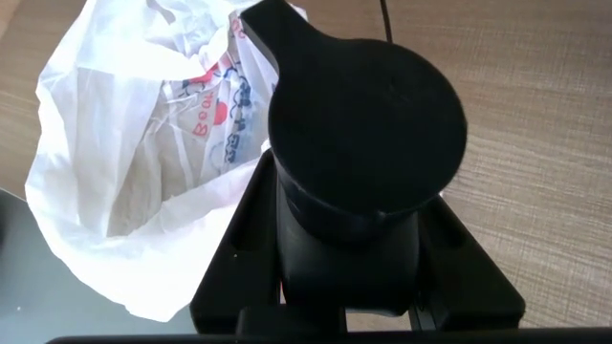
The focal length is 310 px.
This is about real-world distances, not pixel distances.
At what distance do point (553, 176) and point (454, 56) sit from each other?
130 millimetres

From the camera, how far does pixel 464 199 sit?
0.809ft

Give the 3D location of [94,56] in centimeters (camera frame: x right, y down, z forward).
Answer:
(-21.8, -11.9, 32.0)

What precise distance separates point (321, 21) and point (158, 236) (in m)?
0.27

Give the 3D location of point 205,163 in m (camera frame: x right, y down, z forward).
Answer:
(-0.107, -0.008, 0.335)

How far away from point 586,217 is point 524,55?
14.0 centimetres

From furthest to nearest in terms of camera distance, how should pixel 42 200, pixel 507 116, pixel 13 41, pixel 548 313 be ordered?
pixel 13 41
pixel 42 200
pixel 507 116
pixel 548 313

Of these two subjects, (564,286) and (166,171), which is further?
(166,171)

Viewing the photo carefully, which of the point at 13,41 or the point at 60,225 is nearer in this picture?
the point at 60,225

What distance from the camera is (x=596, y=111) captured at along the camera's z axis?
23.5 centimetres

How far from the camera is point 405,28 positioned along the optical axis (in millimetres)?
307

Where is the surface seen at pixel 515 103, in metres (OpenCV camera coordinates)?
(0.174, -0.056, 0.255)

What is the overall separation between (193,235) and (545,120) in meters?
0.30

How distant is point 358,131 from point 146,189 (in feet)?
1.13

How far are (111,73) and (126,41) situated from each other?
3.9cm

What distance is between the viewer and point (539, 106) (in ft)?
0.81

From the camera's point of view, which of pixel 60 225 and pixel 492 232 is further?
pixel 60 225

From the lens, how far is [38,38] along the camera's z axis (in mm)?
542

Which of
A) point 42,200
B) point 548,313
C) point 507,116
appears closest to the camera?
point 548,313

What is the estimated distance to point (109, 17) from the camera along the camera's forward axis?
0.30 m

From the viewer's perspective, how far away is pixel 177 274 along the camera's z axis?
264 mm

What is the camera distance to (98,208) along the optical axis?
343 millimetres

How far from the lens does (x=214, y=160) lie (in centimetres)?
33.3
